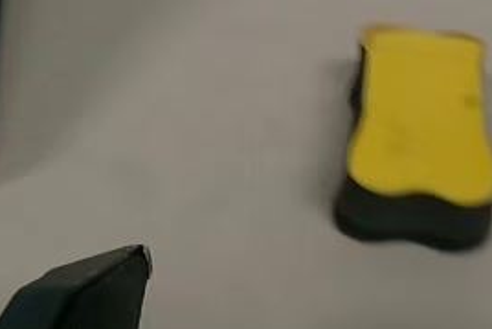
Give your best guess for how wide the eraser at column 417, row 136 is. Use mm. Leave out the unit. 35
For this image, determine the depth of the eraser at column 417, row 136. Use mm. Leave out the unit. 179
